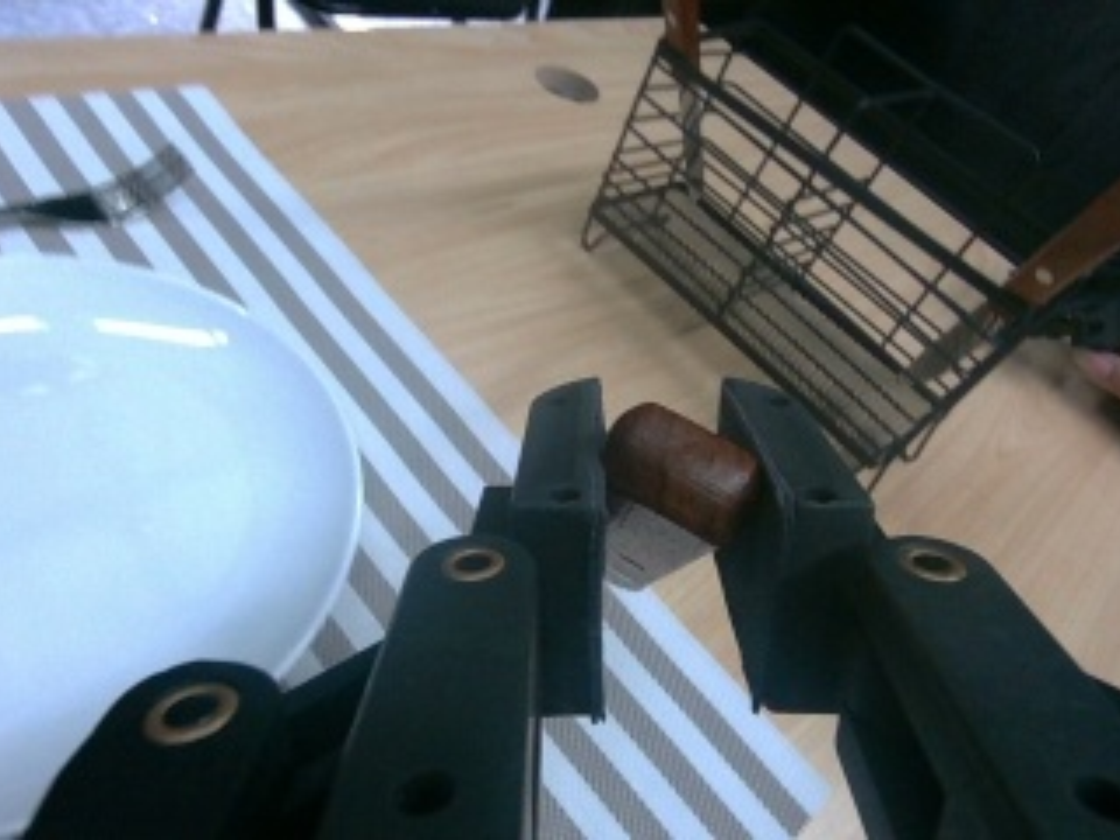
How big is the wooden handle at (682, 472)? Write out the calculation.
Real span ≈ 1.9 cm
Edge pixels: (609, 433), (748, 507)
Span in pixels = √((748 − 609)² + (507 − 433)²) = 157 px
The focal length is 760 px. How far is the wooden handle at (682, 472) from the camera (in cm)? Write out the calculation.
Distance = focal length × real span ÷ span in pixels = 760 × 1.9 ÷ 157 = 9.2 cm
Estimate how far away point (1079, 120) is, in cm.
120.8
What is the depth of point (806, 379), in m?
0.413
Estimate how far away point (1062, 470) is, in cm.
45.0
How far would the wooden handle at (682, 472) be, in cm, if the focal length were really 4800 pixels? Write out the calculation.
Distance = focal length × real span ÷ span in pixels = 4800 × 1.9 ÷ 157 = 58.1 cm
